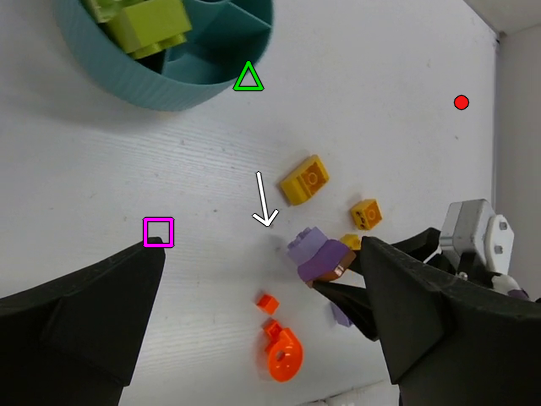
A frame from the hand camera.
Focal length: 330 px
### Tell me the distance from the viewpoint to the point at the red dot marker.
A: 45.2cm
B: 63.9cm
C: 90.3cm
B

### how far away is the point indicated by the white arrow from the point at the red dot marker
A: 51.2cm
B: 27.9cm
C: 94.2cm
A

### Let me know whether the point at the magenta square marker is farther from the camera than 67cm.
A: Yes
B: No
B

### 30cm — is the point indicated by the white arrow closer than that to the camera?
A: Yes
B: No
B

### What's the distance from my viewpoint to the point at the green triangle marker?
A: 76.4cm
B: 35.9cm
B

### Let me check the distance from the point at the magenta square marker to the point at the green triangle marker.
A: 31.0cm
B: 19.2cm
B

